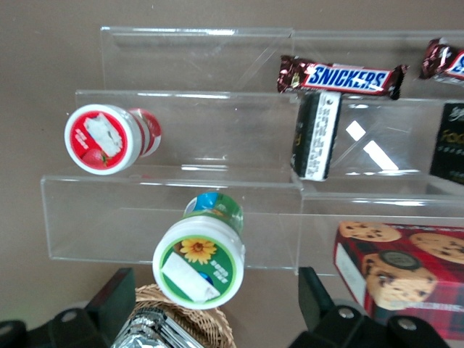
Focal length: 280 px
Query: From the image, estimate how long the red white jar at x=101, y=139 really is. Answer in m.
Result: 0.087 m.
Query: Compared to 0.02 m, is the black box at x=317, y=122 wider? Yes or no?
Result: Yes.
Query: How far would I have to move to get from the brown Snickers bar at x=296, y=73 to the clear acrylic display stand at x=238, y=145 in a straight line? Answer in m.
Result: 0.117 m.
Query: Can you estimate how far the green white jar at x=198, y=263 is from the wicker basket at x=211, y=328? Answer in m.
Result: 0.315 m.
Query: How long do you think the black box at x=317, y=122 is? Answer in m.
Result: 0.075 m.
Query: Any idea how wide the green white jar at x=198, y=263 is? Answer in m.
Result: 0.053 m.
